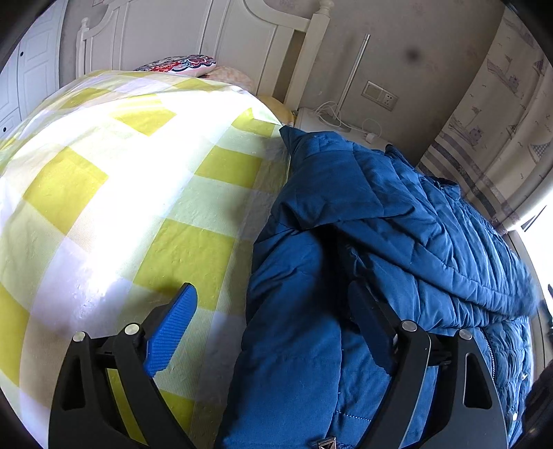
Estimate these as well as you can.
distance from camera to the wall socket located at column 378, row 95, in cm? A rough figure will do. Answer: 75 cm, roughly.
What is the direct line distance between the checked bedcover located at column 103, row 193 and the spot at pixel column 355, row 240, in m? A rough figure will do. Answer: That's roughly 0.17 m.
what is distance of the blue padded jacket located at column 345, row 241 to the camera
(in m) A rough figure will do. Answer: Close to 0.12 m.
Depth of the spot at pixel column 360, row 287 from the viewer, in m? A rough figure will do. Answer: Roughly 0.10 m from the viewpoint.
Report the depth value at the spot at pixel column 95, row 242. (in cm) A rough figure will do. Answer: It's roughly 10 cm from the lens.
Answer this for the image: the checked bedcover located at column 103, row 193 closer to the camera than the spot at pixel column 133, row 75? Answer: Yes
